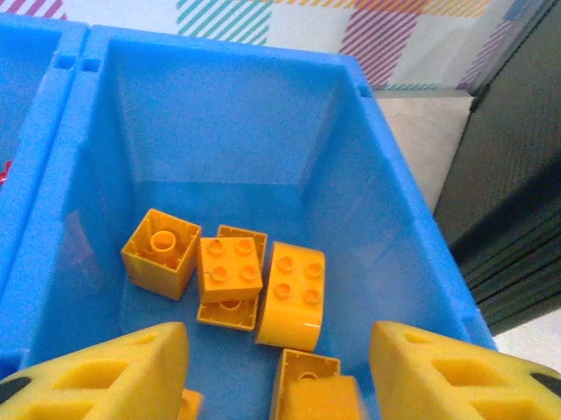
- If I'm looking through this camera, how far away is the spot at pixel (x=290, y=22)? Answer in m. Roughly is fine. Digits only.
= 0.34
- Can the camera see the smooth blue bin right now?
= yes
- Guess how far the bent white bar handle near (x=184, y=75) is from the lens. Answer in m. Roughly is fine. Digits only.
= can't see any bent white bar handle
